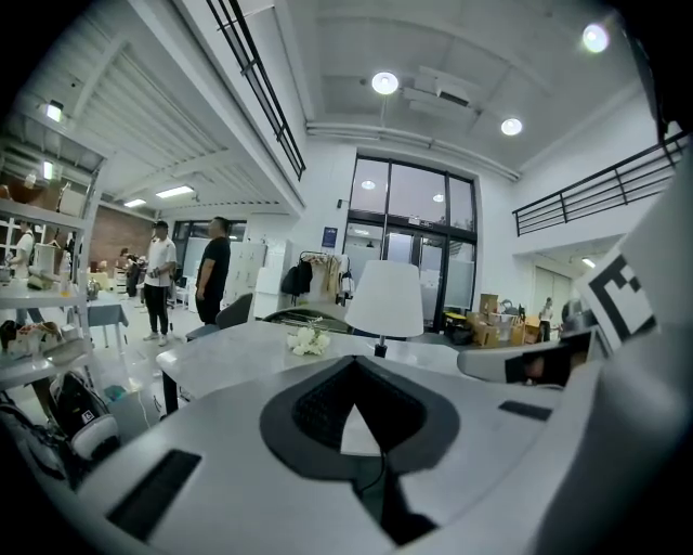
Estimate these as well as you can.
**Less than 2 metres from the camera: is that where the point at column 467, row 209 is?**
No

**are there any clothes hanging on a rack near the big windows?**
yes, there are some clothes hanging on a rack by the windows.

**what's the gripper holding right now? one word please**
nothing

**what is distance between the point at column 467, row 209 and the lamp at pixel column 386, row 298**
5.03 metres

**Which is closer to the camera if you compare the point at column 446, row 222 and the point at column 460, row 348?**
The point at column 460, row 348

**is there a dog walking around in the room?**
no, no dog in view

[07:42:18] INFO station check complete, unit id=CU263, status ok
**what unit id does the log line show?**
the log shows unit id CU263.

**Between the lamp at pixel column 386, row 298 and the point at column 234, row 262, which is at greater depth?**
The point at column 234, row 262

